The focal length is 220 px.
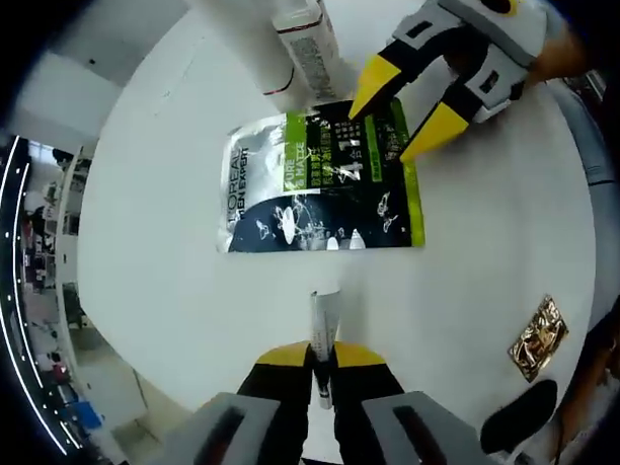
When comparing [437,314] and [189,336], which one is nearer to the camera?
[437,314]

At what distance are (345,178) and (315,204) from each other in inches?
1.10

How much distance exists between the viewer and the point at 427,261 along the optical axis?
4.90 inches

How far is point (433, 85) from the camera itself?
13.5 centimetres

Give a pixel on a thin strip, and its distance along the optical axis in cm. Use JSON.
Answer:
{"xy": [324, 331], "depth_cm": 10.2}

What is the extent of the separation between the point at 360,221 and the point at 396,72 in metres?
0.10

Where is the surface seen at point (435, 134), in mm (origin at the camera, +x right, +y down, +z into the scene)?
(67, -54, 93)

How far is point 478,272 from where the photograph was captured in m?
0.11

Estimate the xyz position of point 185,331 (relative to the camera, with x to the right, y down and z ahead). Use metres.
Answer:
(-0.128, 0.099, 0.176)

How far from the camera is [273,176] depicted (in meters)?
0.16

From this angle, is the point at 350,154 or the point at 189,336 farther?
the point at 189,336

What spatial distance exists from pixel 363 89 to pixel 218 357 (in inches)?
9.48

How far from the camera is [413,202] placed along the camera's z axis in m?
0.13

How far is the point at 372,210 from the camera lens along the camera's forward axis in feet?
0.45

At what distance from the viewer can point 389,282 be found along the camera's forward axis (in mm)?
130

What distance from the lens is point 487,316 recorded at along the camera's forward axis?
104 mm

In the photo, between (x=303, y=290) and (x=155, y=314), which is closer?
(x=303, y=290)

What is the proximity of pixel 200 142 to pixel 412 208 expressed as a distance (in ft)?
0.72
